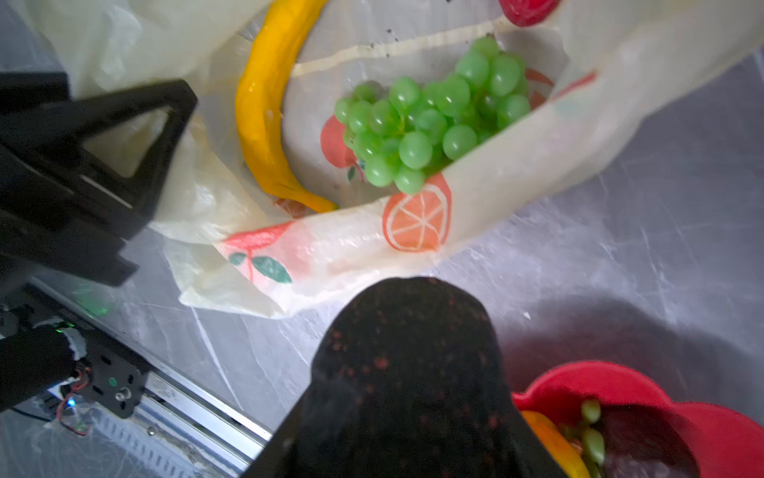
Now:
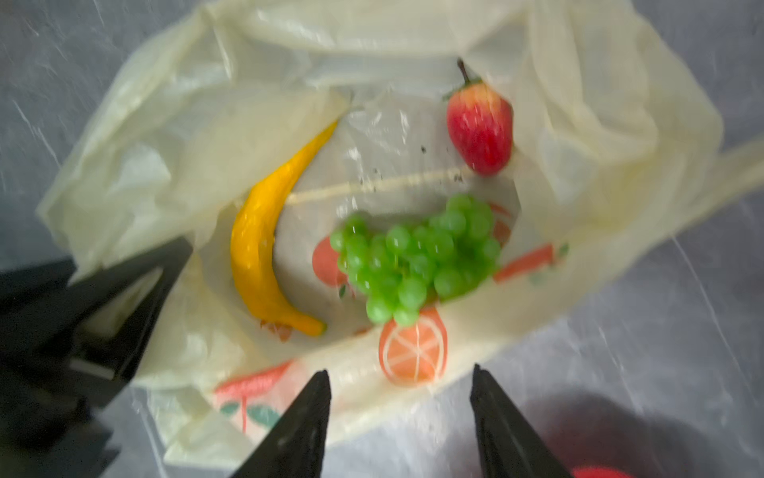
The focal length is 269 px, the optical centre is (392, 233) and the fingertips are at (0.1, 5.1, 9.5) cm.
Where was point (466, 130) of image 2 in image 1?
out of view
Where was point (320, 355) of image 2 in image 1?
[322, 217]
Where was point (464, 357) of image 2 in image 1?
[468, 218]
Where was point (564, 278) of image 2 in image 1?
[602, 93]
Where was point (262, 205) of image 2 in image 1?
[264, 67]
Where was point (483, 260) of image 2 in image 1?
[506, 122]
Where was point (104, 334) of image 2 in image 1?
[116, 168]
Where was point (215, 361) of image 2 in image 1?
[224, 215]
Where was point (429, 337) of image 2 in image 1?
[435, 205]
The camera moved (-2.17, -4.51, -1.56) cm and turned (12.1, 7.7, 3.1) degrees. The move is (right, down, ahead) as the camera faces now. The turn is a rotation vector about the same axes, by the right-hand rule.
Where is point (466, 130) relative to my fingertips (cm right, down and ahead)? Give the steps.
In image 1: out of view, so can't triangulate
Estimated depth ≈ 20.9 cm
Right of the camera ≈ 5.7 cm
Down from the camera ≈ -7.4 cm
Offset = (right, down, depth) - fingertips = (5.7, -7.4, 20.9) - (0.1, 5.1, 9.5) = (5.6, -12.5, 11.4) cm
Between the fingers? no
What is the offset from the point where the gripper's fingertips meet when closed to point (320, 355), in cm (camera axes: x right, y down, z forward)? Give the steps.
In image 1: (322, 217)
Lens distortion: small, but non-square pixels can throw off triangulation
Estimated depth ≈ 17.8 cm
Right of the camera ≈ -4.8 cm
Down from the camera ≈ 7.6 cm
Offset = (right, down, depth) - fingertips = (-4.8, 7.6, 17.8) - (0.1, 5.1, 9.5) = (-4.9, 2.5, 8.3) cm
Between the fingers? no
